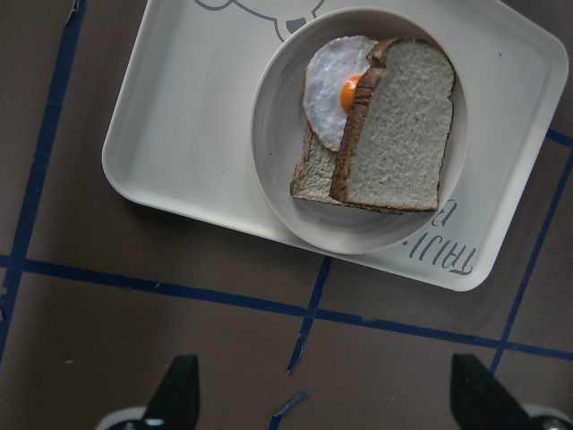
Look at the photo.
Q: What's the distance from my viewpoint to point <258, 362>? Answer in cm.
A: 37.6 cm
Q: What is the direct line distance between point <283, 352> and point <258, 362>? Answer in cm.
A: 2.4 cm
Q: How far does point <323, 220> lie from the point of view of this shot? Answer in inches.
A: 14.5 in
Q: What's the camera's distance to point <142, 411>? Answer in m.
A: 0.354 m
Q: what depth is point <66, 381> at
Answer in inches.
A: 13.0 in
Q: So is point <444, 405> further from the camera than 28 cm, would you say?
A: Yep
